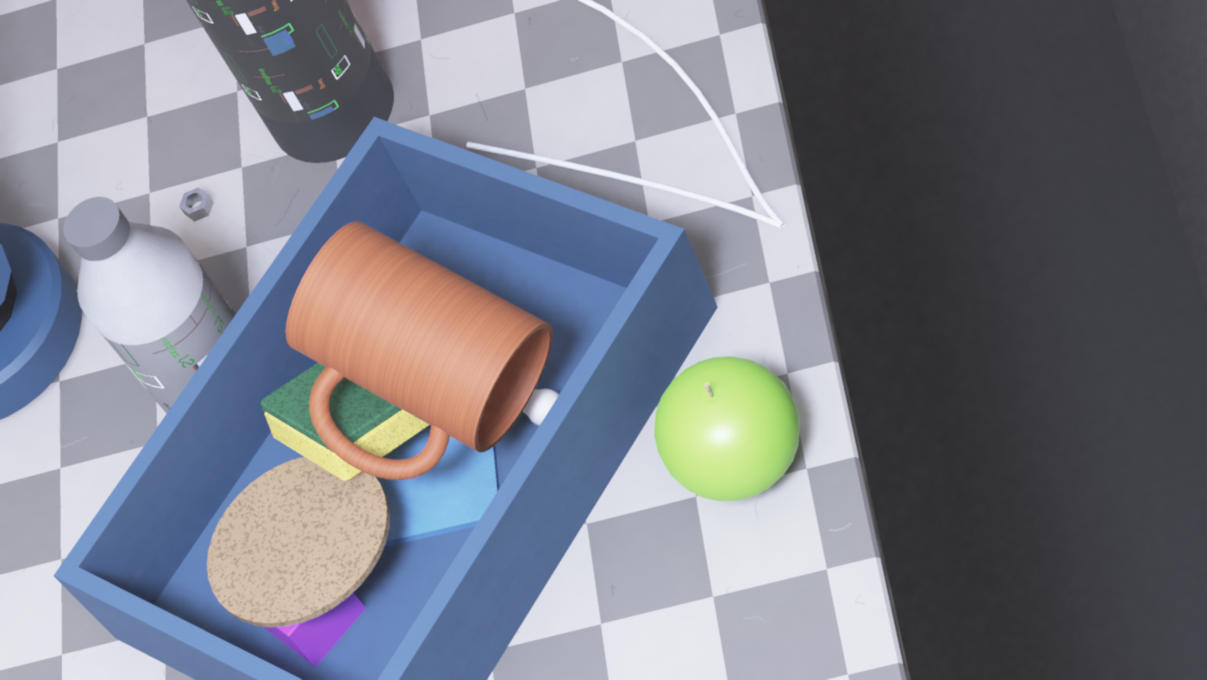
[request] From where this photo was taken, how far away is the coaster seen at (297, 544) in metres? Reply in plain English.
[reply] Its depth is about 1.28 metres.
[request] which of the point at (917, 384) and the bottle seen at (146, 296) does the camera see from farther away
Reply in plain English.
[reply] The point at (917, 384), by depth.
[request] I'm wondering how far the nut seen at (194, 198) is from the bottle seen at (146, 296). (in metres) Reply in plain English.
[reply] Around 0.20 metres.
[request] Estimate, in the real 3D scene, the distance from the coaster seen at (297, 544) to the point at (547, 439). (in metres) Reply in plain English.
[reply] roughly 0.14 metres
